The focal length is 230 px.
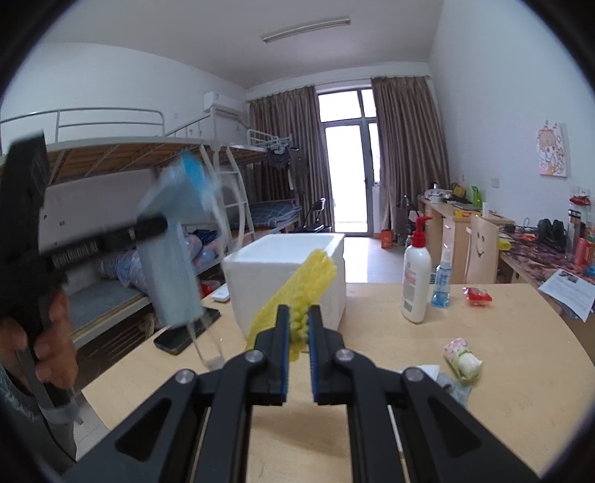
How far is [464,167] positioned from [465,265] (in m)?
1.585

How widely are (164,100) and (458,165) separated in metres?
3.947

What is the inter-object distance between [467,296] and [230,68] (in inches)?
162.59

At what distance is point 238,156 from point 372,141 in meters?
2.158

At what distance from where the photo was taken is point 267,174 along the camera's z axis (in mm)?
3954

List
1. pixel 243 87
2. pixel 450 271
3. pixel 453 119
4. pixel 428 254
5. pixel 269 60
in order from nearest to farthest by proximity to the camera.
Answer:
1. pixel 428 254
2. pixel 450 271
3. pixel 453 119
4. pixel 269 60
5. pixel 243 87

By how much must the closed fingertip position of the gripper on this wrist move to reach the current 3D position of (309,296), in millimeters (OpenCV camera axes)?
(5, -12, 0)

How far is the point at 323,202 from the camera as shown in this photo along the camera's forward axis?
287.9 cm

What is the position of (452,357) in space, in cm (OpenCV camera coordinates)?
(22.9, 15.6, 25.5)

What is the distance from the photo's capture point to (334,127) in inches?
136.43

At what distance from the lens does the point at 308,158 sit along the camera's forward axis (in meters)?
3.585

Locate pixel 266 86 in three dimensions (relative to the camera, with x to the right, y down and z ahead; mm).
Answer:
(-597, -3147, 3442)

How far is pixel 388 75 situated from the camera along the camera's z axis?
8.785 ft

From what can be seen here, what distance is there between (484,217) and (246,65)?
384.3cm

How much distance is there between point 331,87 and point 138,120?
10.002 ft

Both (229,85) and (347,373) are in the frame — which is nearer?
(347,373)

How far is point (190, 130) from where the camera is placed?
2556 millimetres

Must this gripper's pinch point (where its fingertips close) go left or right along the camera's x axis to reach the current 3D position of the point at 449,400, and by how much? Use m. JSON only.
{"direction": "right", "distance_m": 0.048}

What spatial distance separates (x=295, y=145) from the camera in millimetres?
3586

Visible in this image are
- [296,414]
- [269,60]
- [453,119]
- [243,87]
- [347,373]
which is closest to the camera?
[347,373]

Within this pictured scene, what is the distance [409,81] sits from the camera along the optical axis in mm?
2564

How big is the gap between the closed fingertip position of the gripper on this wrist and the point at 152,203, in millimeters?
141

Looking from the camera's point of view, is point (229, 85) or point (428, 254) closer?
point (428, 254)

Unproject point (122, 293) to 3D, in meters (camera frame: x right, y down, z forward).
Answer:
(-1.239, 0.286, 1.237)

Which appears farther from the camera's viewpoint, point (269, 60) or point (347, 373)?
point (269, 60)

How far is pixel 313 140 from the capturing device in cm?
349.1

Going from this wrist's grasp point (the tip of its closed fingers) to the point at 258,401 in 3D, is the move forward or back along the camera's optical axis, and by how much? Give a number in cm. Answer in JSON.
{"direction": "back", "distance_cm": 6.2}
